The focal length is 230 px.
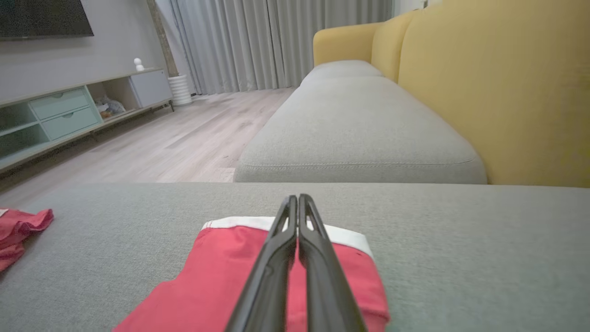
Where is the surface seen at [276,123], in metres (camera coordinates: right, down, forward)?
(-0.056, -0.186, 0.692)

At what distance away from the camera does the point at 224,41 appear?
3214mm

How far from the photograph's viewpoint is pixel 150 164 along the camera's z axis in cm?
144.2

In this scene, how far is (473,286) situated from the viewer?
174mm

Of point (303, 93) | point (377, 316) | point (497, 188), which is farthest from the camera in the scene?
point (303, 93)

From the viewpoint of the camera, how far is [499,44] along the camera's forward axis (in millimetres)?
447

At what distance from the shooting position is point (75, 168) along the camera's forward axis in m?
1.526

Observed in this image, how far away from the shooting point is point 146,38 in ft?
8.926

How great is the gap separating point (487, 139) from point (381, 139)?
0.222 metres

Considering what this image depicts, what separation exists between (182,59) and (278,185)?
3900 millimetres

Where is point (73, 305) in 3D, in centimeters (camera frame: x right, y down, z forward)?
(-20.0, 10.8, 19.5)

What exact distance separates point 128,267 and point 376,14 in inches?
142.01

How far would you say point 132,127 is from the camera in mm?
2327

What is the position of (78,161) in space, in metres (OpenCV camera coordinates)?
(-1.622, -0.176, 1.650)

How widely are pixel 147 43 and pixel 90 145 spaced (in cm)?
160.5

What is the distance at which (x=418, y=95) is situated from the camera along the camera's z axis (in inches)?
36.13

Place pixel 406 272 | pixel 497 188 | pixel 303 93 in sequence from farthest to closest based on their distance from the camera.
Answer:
pixel 303 93 > pixel 497 188 > pixel 406 272

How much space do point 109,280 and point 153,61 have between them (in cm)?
349.3

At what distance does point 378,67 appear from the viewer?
1.773 m

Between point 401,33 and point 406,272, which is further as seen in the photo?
point 401,33

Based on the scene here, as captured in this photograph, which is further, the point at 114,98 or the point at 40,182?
the point at 114,98

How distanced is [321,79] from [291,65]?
2.159 meters

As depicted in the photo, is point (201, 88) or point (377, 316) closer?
point (377, 316)
